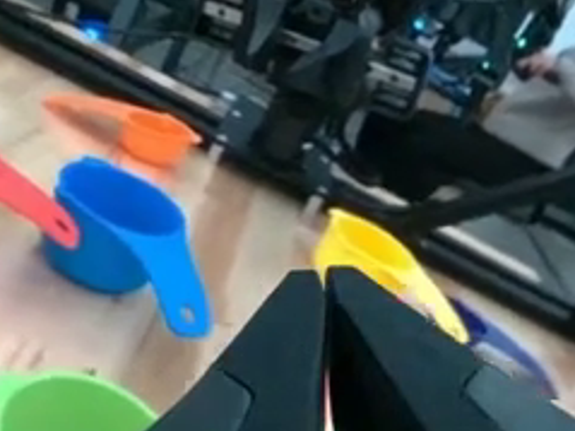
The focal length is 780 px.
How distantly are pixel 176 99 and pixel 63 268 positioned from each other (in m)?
0.387

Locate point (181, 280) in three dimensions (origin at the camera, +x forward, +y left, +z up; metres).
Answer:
(0.427, 0.058, -0.035)

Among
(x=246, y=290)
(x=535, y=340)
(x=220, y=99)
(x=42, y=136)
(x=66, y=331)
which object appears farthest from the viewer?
(x=220, y=99)

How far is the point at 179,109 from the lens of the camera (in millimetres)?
785

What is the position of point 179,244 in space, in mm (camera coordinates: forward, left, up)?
(445, 62, -16)

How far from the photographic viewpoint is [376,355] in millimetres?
79

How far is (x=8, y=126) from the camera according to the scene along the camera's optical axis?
0.576 meters

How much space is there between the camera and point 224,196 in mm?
670

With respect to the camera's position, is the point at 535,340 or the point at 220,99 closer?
the point at 535,340

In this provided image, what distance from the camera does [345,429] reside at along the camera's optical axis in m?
0.093

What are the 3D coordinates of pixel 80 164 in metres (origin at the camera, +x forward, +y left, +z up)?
(0.471, 0.127, 0.031)

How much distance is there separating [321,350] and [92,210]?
411mm

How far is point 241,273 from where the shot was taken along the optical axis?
0.562m

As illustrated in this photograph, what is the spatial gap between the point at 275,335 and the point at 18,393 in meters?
0.247

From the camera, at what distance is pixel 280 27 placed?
1.890ft

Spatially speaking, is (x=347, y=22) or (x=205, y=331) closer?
(x=205, y=331)

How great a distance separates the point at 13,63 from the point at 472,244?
1.718 ft

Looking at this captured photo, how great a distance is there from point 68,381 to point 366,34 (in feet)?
1.138

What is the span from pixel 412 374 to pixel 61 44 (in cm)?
77.8

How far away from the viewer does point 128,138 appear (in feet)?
2.144

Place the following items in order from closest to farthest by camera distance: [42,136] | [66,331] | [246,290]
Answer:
[66,331] → [246,290] → [42,136]

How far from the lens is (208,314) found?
430mm
